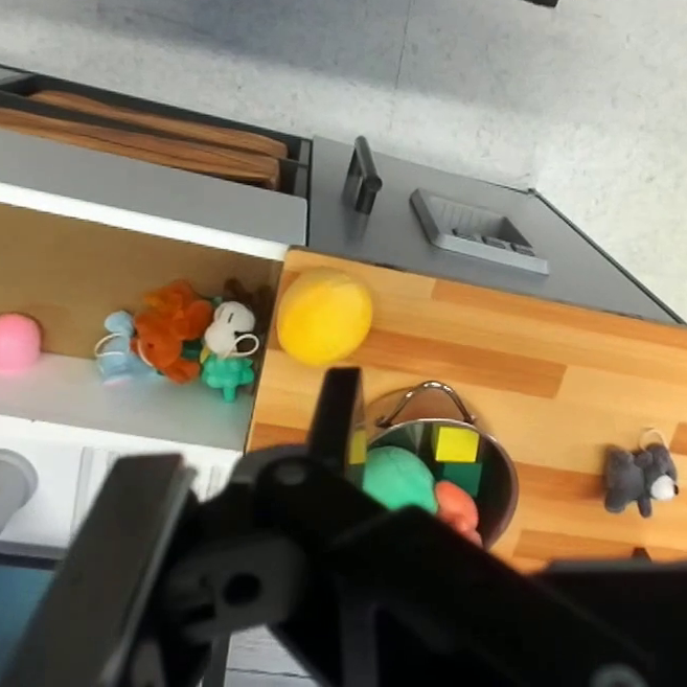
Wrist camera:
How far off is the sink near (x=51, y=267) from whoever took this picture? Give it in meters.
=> 0.592 m
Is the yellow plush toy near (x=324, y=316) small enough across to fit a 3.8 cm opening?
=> No
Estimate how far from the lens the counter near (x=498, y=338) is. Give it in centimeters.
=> 56.3 cm
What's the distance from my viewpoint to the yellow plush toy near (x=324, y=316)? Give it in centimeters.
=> 50.7 cm
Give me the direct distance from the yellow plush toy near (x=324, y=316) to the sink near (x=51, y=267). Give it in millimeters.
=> 243 mm
